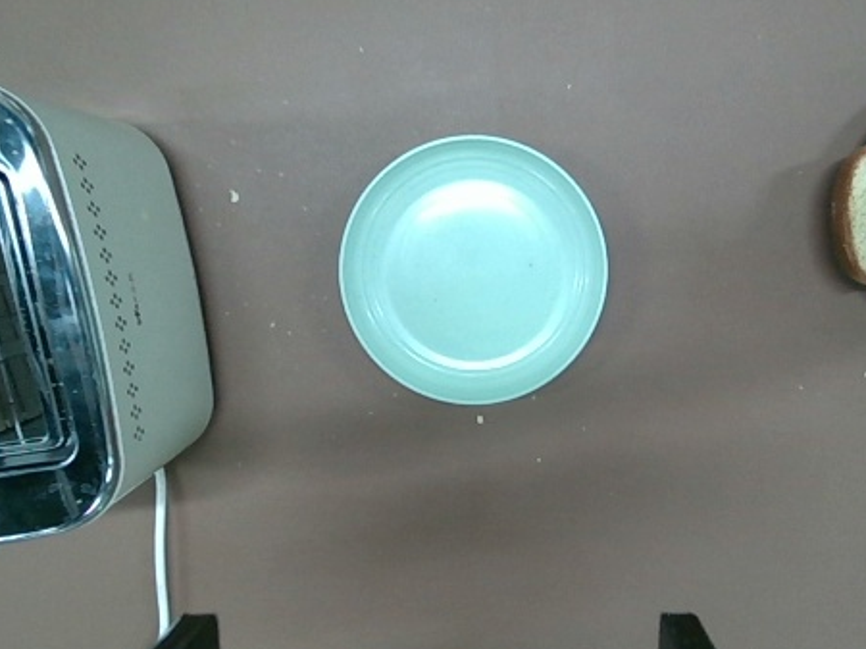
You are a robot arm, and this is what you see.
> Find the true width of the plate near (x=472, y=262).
Roughly 19.9 cm.
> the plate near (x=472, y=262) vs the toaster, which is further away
The plate is further.
